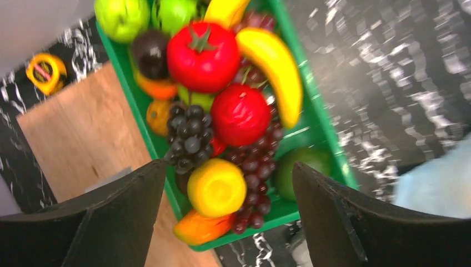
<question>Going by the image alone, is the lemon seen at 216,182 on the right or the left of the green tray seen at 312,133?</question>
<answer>Left.</answer>
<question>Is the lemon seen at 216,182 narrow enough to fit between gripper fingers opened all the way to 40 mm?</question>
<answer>No.</answer>
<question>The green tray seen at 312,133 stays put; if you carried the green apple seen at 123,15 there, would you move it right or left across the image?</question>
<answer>Right.</answer>
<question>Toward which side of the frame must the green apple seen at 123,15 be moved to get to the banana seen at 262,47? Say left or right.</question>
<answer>Right.</answer>
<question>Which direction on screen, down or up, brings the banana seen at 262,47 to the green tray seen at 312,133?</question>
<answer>Down.</answer>
